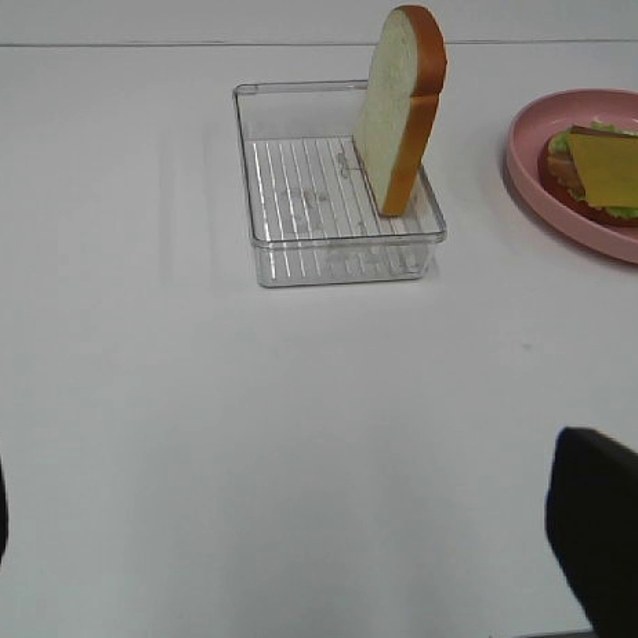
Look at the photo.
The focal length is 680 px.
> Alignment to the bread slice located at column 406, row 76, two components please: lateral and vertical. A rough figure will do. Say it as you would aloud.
right nine centimetres; up five centimetres
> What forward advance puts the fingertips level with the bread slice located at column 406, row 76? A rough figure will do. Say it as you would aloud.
thirty-nine centimetres
